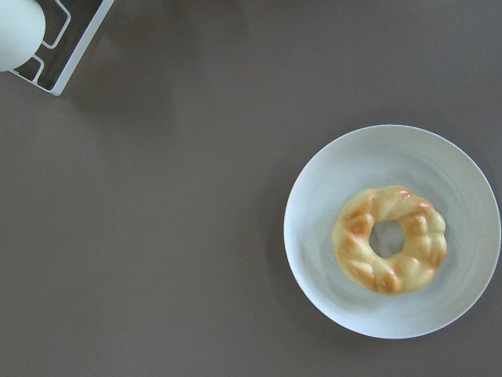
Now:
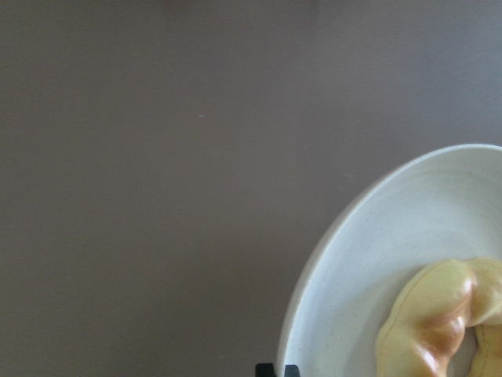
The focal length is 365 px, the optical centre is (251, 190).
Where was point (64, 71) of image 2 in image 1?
[267, 61]
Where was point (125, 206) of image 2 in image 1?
[311, 119]
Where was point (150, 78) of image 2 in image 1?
[308, 53]
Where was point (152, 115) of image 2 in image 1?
[313, 70]
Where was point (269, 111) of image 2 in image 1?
[374, 51]
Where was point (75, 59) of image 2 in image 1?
[271, 54]
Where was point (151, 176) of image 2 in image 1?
[320, 101]
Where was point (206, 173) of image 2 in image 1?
[348, 93]
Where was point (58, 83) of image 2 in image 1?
[266, 68]
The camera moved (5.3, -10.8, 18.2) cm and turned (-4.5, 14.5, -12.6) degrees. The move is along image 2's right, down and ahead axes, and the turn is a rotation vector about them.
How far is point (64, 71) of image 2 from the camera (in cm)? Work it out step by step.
Same point in image 1: (267, 61)
Lens distortion: small
Without the rotation = (267, 61) rotated by (4.5, -14.5, 12.6) degrees = (206, 23)
Shift in x = 206 - 64 = 142 px
Pixels from centre = 206 - 251 = -45 px
Depth = (focal length × move right - pixels from centre × move ahead) / shift = (365 × 5.3 - (-45) × 18.2) / 142 = (1934.5 - (-819)) / 142 = 2753.5 / 142 = 19.4 cm
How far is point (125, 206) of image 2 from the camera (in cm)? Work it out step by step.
Same point in image 1: (311, 119)
Lens distortion: small
Without the rotation = (311, 119) rotated by (4.5, -14.5, 12.6) degrees = (236, 95)
Shift in x = 236 - 125 = 111 px
Pixels from centre = 236 - 251 = -15 px
Depth = (focal length × move right - pixels from centre × move ahead) / shift = (365 × 5.3 - (-15) × 18.2) / 111 = (1934.5 - (-273)) / 111 = 2207.5 / 111 = 19.9 cm
